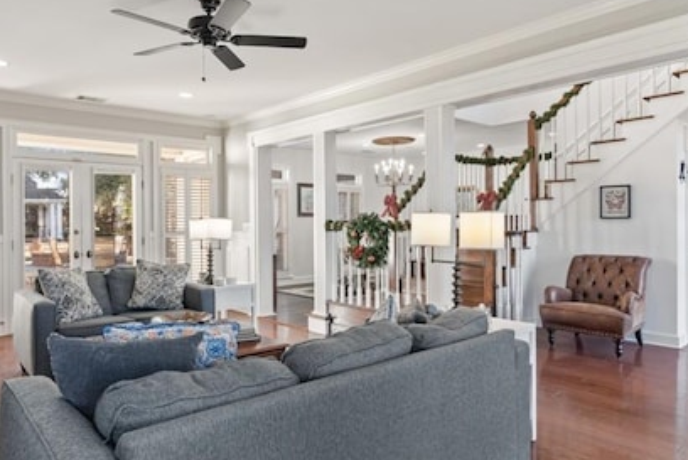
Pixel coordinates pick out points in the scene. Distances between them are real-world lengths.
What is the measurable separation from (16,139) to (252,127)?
2.86 metres

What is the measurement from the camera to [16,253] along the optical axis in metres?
5.76

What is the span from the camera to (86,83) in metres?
5.38

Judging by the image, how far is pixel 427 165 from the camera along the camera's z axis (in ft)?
16.1

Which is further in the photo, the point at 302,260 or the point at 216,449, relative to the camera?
the point at 302,260

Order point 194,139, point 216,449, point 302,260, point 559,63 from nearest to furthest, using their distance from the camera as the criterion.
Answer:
1. point 216,449
2. point 559,63
3. point 194,139
4. point 302,260

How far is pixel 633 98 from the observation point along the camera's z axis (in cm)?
602

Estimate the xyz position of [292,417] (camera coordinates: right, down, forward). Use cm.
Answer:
(-16, 58, 166)

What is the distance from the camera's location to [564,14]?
12.9 feet

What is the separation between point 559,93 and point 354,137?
3207mm

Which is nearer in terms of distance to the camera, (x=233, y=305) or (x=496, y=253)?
(x=233, y=305)

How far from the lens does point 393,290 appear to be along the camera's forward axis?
5935 mm

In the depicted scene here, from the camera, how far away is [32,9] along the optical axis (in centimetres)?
349

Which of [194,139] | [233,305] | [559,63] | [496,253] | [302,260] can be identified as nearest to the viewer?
[559,63]

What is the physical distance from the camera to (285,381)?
5.82 ft

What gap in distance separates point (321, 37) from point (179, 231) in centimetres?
382

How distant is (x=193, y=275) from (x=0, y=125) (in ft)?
9.76

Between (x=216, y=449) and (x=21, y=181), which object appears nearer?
(x=216, y=449)

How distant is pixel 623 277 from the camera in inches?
220

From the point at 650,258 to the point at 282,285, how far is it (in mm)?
6150

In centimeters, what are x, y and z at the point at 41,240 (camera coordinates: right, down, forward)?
(-354, 12, 597)

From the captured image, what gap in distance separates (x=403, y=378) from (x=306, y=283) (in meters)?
8.53

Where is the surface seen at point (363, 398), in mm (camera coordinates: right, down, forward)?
(61, 579, 1861)
